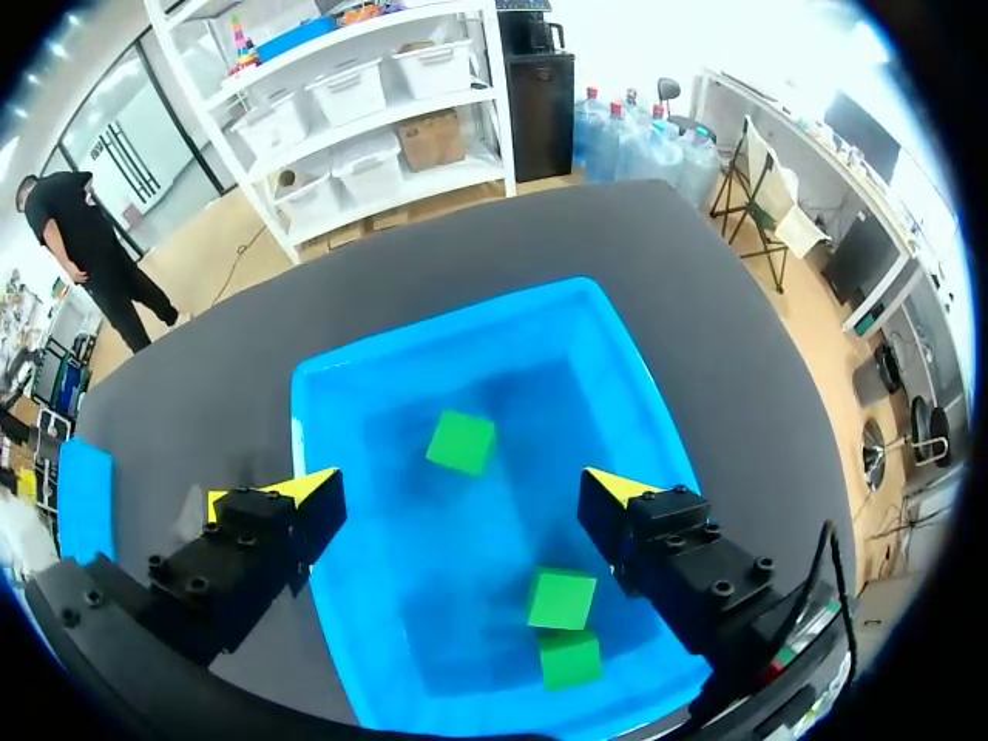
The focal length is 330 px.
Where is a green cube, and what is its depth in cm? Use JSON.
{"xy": [460, 443], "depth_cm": 16.6}
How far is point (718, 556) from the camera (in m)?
0.054
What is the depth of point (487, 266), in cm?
26.8
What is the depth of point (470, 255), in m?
0.277
